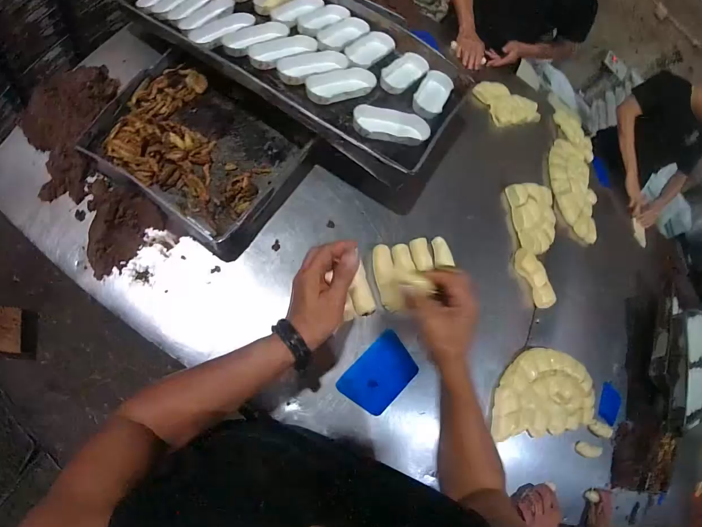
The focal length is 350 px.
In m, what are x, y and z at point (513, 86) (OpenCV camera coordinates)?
(0.482, -0.495, 0.836)

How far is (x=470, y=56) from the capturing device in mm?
849

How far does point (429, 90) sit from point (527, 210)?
34.0cm

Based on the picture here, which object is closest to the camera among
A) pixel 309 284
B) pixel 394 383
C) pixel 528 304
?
pixel 309 284

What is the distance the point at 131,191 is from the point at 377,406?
53.7 cm

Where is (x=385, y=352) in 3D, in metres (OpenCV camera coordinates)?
(0.058, 0.145, 0.558)

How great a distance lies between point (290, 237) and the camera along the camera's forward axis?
1.900 ft

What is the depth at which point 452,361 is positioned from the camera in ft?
1.262

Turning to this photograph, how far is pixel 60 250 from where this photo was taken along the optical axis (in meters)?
0.443

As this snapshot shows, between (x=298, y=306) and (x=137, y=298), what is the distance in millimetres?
293

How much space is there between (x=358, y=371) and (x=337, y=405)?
0.063 meters

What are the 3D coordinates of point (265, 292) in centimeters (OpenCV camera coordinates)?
(-13.3, 4.6, 53.4)

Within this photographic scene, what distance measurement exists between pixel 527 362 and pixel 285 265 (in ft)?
1.682

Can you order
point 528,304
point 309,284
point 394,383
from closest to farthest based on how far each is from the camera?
point 309,284
point 394,383
point 528,304

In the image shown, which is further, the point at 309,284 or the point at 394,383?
the point at 394,383

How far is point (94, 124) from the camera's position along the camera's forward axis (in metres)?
0.474

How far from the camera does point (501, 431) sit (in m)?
0.567

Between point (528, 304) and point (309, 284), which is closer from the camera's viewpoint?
point (309, 284)

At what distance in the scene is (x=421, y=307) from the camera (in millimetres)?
396

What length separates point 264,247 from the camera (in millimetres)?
558

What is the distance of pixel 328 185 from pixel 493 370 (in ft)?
1.546

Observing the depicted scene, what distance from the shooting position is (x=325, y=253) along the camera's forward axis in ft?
1.288
